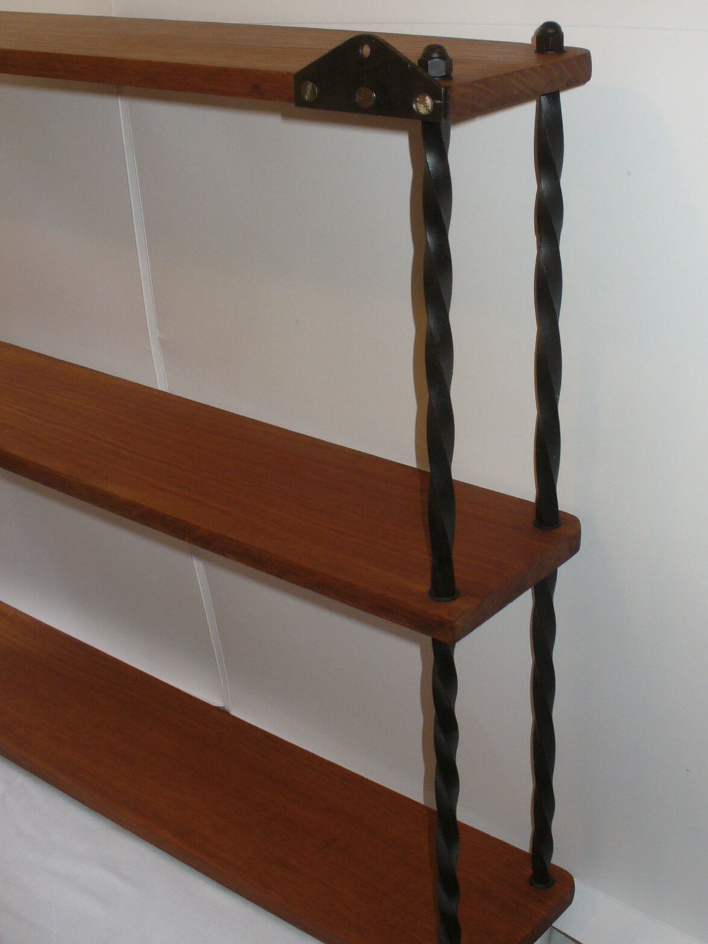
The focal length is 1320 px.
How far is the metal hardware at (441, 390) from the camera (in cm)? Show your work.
Opposite edges: (435, 120), (444, 600)
Real size ≈ 29.0 cm
Size in the image = √((444 - 435)² + (600 - 120)²) = 480 px
Depth = focal length · real size / size in the image = 1320 · 29.0 / 480 = 79.8 cm
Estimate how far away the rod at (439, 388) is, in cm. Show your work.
Opposite edges: (437, 121), (439, 599)
Real size ≈ 28.8 cm
Size in the image = √((439 - 437)² + (599 - 121)²) = 478 px
Depth = focal length · real size / size in the image = 1320 · 28.8 / 478 = 79.5 cm
